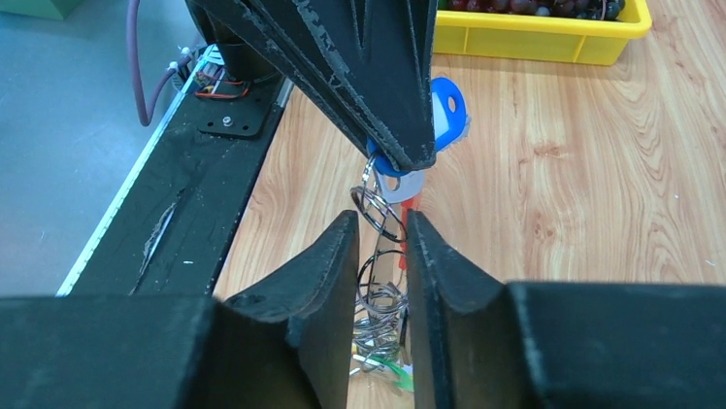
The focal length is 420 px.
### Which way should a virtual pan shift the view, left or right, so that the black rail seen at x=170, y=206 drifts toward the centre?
left

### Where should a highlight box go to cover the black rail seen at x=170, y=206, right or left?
left

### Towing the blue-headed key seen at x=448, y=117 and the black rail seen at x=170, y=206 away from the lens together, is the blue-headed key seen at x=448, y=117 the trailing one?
yes

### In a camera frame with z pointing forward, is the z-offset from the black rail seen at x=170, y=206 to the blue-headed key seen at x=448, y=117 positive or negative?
negative

